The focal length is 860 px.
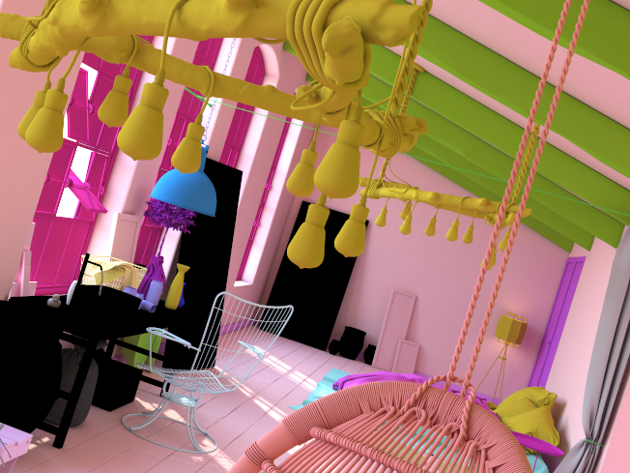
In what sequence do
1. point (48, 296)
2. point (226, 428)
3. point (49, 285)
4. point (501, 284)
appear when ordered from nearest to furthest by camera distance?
1. point (48, 296)
2. point (49, 285)
3. point (226, 428)
4. point (501, 284)

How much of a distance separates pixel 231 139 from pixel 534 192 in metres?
3.67

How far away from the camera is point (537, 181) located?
10.1 m

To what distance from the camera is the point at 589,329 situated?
396 inches

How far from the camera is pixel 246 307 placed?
1331 centimetres

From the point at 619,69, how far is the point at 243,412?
16.6 feet

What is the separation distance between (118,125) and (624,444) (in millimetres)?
6223

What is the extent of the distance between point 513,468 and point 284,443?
475 mm

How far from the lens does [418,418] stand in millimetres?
1816

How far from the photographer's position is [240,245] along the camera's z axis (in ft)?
38.1

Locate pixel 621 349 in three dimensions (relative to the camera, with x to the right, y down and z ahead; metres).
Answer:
(2.76, 1.02, 7.78)

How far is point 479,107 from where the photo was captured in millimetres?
8214

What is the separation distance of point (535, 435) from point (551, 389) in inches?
88.5

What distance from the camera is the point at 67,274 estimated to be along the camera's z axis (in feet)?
22.9

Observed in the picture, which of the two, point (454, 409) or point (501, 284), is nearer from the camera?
point (454, 409)

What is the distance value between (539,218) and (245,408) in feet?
18.3

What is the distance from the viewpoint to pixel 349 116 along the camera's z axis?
2322mm

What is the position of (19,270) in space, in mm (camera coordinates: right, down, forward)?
(-2097, 240, 6044)

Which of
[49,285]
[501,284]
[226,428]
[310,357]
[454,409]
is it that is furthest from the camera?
[501,284]

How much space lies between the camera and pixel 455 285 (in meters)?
13.8

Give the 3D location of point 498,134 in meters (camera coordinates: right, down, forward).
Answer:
(1.74, -0.97, 8.18)

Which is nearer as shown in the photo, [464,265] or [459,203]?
[459,203]
